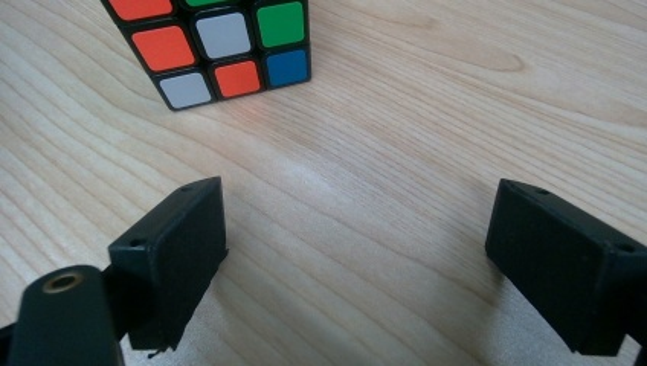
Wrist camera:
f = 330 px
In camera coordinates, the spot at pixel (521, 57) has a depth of 138 mm.
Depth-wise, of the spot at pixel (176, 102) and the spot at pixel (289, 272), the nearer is the spot at pixel (289, 272).
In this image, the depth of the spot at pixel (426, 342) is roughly 88 mm.
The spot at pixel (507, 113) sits 124 mm from the camera.
